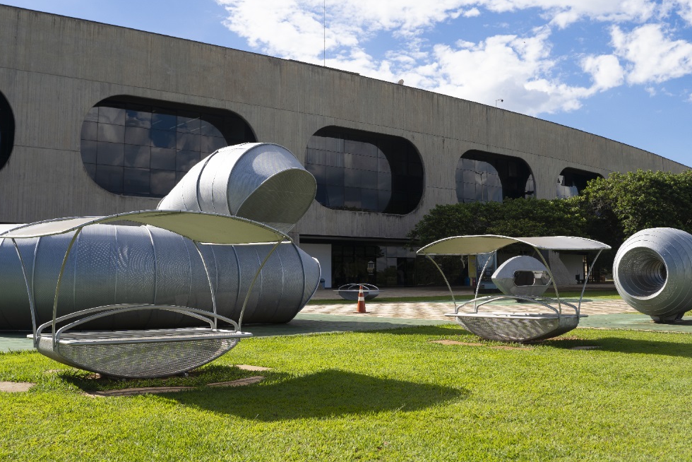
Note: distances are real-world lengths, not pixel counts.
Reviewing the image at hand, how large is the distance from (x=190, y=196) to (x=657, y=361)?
12.1 metres

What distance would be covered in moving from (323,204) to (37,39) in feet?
66.2

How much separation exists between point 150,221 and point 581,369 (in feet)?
20.8

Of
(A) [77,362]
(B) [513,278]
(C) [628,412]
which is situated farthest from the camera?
(B) [513,278]

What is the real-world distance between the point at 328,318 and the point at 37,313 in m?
9.36

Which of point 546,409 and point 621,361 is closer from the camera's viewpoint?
point 546,409

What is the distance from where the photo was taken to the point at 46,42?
37.0 metres

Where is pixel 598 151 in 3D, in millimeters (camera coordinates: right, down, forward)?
(24642, -7743, 65404)

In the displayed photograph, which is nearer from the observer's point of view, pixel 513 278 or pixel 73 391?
pixel 73 391

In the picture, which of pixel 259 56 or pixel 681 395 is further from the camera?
pixel 259 56

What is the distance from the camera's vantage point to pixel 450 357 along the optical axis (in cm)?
1124

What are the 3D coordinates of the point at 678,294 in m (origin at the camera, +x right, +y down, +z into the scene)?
(8.48, 1.62, 17.12)

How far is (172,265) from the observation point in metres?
15.0

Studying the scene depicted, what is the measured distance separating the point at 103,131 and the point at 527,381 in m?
36.3

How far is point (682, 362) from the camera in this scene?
1041 cm

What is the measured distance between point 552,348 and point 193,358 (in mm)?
6656

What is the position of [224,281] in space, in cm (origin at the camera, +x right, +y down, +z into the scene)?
(-271, 112, 1567)

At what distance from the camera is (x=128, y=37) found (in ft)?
128

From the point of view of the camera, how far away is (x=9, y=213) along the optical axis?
3616cm

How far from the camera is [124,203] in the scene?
39.5 metres

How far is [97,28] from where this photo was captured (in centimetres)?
3830

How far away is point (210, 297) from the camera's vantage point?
51.2 feet

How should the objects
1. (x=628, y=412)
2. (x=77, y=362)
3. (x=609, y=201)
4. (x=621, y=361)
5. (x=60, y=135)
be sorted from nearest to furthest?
(x=628, y=412), (x=77, y=362), (x=621, y=361), (x=60, y=135), (x=609, y=201)
